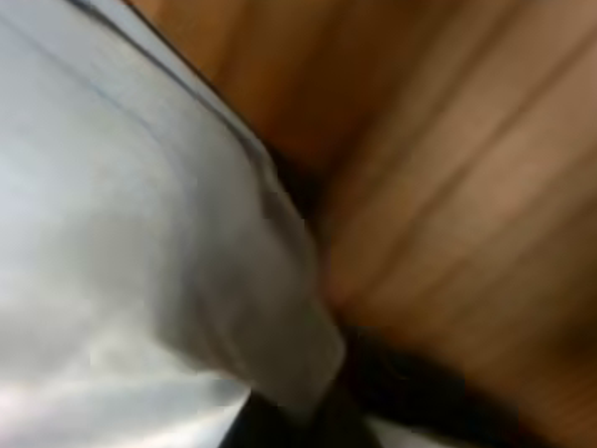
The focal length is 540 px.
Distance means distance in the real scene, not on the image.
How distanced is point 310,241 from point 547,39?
2.01 inches

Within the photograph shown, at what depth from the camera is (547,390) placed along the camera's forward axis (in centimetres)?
11.8

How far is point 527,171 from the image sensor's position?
0.278 ft

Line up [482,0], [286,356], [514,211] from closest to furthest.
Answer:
[482,0] → [514,211] → [286,356]

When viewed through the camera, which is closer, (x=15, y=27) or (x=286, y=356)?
(x=15, y=27)

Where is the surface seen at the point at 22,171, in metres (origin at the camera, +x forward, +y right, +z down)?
(0.105, -0.054, -0.010)

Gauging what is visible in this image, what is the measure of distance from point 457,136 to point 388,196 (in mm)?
16

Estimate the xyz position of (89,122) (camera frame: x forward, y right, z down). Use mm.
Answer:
(97, -38, -18)

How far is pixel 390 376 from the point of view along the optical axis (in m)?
0.122

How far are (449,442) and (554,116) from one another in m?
0.086

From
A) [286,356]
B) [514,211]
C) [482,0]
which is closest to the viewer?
[482,0]

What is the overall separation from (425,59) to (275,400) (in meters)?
0.053

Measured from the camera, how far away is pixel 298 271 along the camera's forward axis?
104 mm

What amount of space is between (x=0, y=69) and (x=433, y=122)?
0.074 metres

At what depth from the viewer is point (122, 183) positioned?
10.3cm

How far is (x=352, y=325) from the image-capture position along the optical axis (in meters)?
0.114

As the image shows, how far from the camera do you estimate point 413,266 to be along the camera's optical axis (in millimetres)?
101

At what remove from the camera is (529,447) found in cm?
13.2

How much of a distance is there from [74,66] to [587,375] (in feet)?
0.381

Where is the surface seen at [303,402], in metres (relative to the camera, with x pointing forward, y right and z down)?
(0.085, 0.001, 0.027)

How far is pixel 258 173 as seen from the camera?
0.093 m

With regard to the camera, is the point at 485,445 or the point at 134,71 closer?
the point at 134,71
